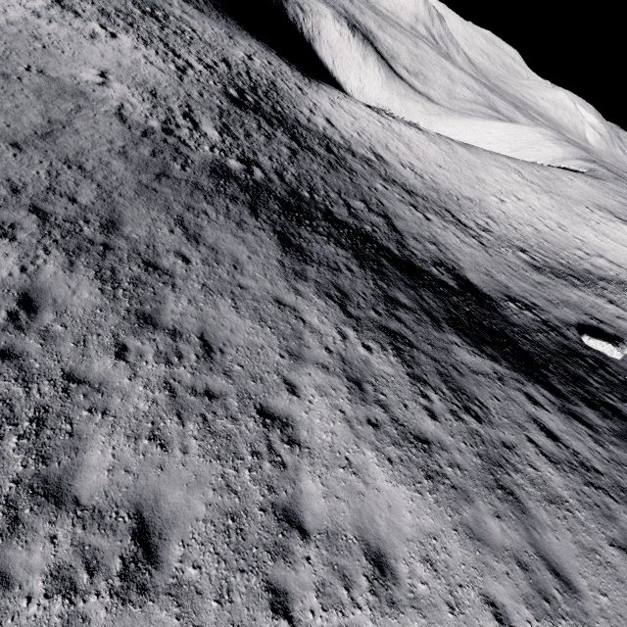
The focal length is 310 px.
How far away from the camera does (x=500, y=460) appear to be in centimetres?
847

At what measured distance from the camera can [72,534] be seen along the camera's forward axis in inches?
195

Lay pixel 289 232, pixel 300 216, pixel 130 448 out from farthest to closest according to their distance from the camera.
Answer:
pixel 300 216, pixel 289 232, pixel 130 448

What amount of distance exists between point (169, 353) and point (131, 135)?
12568 millimetres

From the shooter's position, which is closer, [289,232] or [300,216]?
[289,232]

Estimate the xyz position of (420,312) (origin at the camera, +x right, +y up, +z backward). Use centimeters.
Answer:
(451, 6, -1317)

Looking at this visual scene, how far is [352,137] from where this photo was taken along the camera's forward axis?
31578 millimetres

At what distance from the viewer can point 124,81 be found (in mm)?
18312

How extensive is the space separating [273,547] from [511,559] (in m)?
5.07

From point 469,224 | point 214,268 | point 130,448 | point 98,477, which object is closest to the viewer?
point 98,477

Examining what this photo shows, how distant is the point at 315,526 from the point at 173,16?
4337cm

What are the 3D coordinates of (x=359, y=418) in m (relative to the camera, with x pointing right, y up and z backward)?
(1.18, -2.74, -8.15)

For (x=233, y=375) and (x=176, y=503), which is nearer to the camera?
(x=176, y=503)

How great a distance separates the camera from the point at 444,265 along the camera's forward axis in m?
18.5

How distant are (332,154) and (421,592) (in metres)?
27.7

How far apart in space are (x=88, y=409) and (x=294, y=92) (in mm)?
36006

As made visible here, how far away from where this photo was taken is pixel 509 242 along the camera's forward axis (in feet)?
87.6

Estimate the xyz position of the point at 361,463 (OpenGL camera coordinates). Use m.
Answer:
(1.10, -3.48, -7.25)

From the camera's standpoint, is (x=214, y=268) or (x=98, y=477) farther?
(x=214, y=268)

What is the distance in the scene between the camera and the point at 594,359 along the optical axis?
14750mm

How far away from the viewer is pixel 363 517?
6.43m

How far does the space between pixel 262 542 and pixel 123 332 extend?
5.61 m

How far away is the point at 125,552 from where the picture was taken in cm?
500
